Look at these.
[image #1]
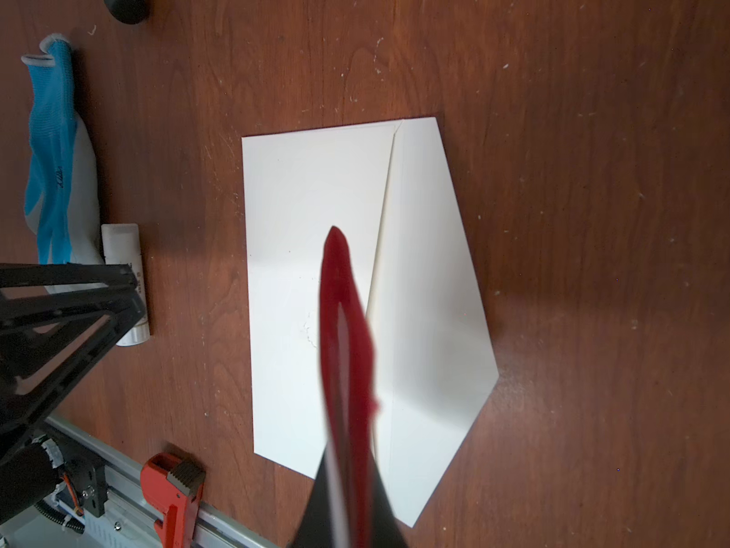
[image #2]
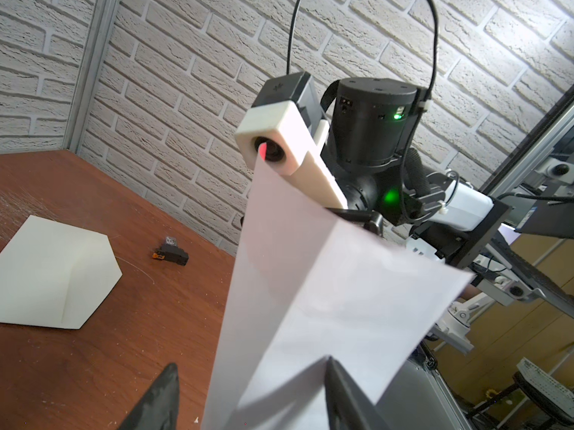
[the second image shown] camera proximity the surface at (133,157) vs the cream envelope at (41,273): cream envelope at (41,273)
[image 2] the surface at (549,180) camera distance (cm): 67.1
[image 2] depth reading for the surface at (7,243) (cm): 34.4
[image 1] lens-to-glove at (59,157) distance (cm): 26.6
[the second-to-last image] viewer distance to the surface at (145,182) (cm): 24.4
